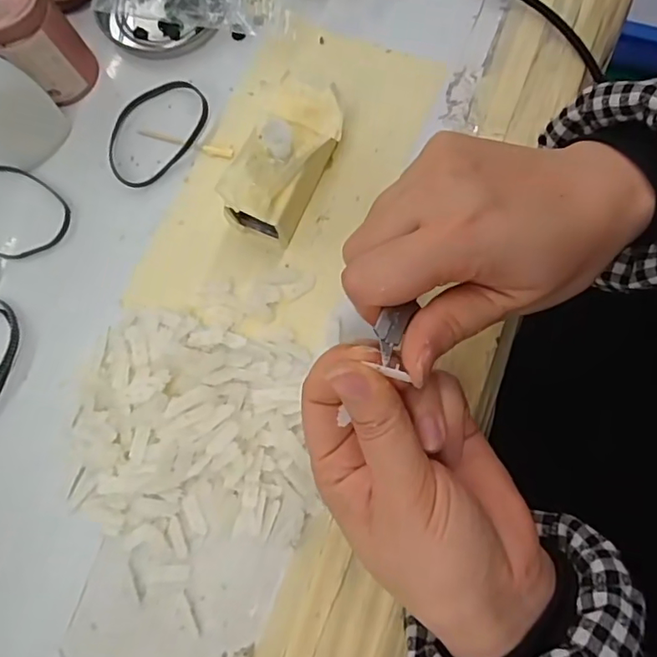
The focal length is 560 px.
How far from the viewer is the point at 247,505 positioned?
274mm

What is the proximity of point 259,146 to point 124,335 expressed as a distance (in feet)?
0.391

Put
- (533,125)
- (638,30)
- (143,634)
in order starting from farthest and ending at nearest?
(638,30)
(533,125)
(143,634)

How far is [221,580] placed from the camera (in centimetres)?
27.6

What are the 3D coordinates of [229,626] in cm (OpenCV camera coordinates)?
(-4.4, 13.6, 27.1)

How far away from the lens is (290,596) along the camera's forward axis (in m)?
0.269

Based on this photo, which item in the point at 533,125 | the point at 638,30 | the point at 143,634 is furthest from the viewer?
the point at 638,30

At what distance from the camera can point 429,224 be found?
0.195 metres

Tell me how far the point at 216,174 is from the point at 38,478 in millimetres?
180

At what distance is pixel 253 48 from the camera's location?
1.058 feet

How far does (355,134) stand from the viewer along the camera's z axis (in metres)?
0.314

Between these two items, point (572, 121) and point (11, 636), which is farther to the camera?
point (11, 636)

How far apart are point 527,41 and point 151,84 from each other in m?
0.228

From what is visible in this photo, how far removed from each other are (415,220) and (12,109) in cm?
23.0

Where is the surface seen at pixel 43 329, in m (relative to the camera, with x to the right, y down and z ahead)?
(-0.150, -0.001, 0.308)

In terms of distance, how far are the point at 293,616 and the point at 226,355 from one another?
0.125 metres

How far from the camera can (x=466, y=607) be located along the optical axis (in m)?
0.196

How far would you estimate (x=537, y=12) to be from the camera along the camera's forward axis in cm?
31.2

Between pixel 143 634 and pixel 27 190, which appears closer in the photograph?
pixel 143 634

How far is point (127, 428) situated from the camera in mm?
280

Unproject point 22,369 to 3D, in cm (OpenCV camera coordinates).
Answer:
(-15.8, 2.0, 30.4)

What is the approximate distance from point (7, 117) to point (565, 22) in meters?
0.316

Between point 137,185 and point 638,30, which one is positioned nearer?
point 137,185
